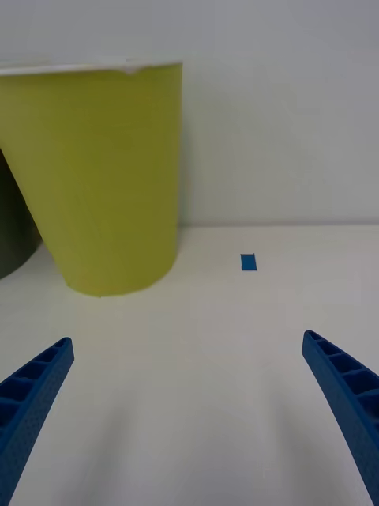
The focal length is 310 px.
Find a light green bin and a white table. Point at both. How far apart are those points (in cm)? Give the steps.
Light green bin: pixel (103, 178), depth ≈ 27.3 cm
White table: pixel (205, 379), depth ≈ 25.9 cm
Gap in the image plane ≈ 19.4 cm
Depth gap = 27.3 − 25.9 = 1.4 cm
Total distance = √(gap in the image plane² + depth gap²) = √(19.4² + 1.4²) = 19.5 cm
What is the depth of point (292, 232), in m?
0.468
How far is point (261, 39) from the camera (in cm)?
35.9
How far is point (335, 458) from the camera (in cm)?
20.4
